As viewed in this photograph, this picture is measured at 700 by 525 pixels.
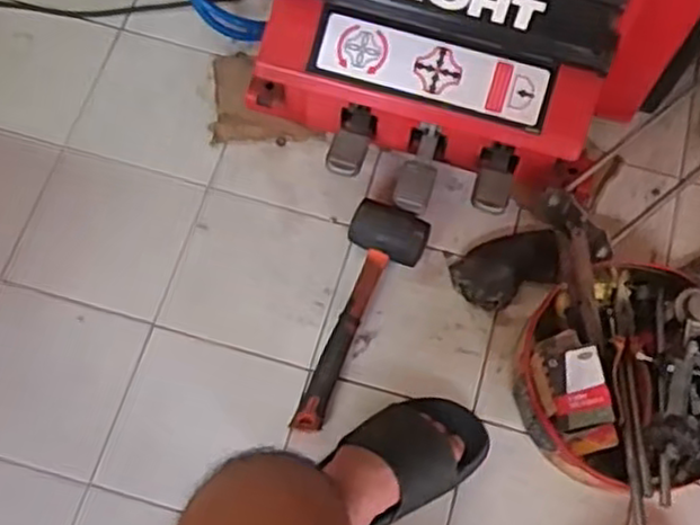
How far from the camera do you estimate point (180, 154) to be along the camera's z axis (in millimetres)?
1013

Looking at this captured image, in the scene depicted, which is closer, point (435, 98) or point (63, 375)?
point (435, 98)

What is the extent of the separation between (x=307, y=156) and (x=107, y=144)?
25.6 centimetres

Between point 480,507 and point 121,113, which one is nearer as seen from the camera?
point 480,507

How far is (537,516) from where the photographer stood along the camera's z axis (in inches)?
33.70

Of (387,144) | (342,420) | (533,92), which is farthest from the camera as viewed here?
(387,144)

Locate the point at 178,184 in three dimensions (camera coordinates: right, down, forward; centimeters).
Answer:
(-21.7, -9.8, 100.0)

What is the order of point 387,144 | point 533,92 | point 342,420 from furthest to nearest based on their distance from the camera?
point 387,144, point 342,420, point 533,92

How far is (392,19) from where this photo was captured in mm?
810

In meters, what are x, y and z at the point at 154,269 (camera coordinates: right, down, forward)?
(-0.237, 0.009, 0.958)

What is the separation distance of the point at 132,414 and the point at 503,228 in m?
0.510

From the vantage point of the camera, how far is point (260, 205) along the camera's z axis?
0.999m

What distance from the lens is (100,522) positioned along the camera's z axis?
2.791 ft

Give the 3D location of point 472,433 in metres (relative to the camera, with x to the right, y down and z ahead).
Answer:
(0.137, 0.191, 0.866)

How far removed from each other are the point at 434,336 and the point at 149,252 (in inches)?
14.28

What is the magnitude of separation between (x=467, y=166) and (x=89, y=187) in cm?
47.6

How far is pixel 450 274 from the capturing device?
3.194ft

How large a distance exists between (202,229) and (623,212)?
0.551m

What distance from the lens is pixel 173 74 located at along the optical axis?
1.056 metres

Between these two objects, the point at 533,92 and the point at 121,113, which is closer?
the point at 533,92

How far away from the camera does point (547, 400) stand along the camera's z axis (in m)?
0.830

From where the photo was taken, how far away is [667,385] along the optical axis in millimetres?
834

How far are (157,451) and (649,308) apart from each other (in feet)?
1.993
